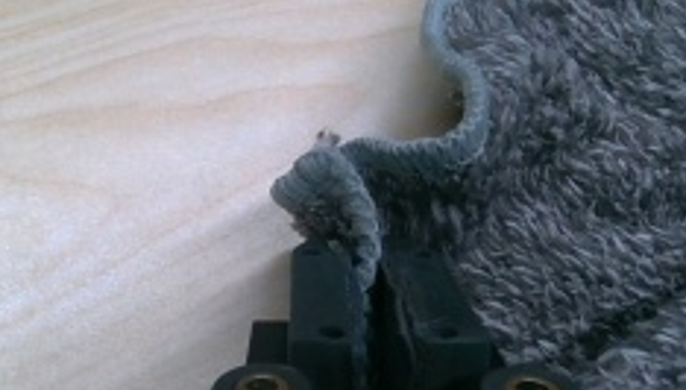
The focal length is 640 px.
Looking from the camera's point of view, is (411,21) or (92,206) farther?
(411,21)

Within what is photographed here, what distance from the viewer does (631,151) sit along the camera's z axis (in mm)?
135

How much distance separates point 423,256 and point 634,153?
6.2cm

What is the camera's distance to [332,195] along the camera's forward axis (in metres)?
0.097

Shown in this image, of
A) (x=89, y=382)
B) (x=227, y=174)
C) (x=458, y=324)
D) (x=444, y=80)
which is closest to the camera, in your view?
(x=458, y=324)

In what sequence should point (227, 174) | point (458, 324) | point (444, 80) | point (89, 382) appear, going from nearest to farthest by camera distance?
point (458, 324) → point (89, 382) → point (227, 174) → point (444, 80)

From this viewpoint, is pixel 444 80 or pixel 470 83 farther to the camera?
pixel 444 80

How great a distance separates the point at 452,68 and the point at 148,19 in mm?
71

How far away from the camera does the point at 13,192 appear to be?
0.119 metres

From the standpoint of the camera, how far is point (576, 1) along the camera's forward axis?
0.169 m

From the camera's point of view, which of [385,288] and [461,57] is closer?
[385,288]

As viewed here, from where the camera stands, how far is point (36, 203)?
11.9cm

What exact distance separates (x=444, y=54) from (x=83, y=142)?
7.5 cm

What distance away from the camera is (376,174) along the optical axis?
0.105 m

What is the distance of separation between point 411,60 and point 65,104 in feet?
0.258

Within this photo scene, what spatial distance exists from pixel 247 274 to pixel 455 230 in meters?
0.039

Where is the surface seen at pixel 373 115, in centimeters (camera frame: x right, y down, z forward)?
(0.7, -1.7, 14.5)

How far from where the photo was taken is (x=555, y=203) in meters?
0.123

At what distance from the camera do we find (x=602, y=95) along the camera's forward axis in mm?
148

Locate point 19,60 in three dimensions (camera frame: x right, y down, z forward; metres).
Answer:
(-0.069, -0.029, 0.136)

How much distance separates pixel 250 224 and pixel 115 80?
0.045 m

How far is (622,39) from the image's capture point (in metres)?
0.165

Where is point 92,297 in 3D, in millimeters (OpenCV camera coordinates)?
(-45, 18, 111)
